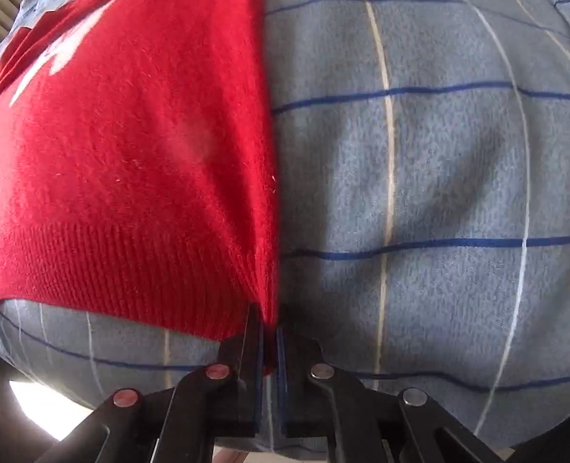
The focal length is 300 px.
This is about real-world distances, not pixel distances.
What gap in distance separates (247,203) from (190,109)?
0.153 feet

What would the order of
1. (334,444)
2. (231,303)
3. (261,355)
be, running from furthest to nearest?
(231,303), (261,355), (334,444)

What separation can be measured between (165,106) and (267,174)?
56mm

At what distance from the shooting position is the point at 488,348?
0.250ft

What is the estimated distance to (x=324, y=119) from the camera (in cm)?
9.4

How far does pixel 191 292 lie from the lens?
4.21 inches

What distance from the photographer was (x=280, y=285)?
101 mm

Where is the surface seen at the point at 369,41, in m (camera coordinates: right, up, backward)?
(0.032, 0.069, -0.089)

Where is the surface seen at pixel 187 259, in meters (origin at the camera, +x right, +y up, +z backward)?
(-0.036, -0.010, -0.106)

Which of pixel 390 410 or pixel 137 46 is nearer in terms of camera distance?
pixel 390 410

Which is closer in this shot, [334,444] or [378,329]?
[334,444]

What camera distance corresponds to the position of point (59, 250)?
0.11 metres

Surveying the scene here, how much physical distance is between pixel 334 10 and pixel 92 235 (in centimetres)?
13.8

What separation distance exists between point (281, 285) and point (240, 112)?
0.06 meters

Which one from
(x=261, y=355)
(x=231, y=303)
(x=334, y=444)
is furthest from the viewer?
(x=231, y=303)

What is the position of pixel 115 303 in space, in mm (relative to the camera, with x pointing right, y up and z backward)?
(-73, -31, -111)

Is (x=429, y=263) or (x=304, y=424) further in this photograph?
(x=429, y=263)

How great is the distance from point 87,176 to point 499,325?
0.17m

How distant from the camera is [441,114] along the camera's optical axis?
0.269ft

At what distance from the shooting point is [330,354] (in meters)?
0.10

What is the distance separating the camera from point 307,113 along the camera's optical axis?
9.6 centimetres

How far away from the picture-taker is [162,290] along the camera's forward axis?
4.26 inches

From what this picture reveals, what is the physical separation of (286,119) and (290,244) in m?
0.04
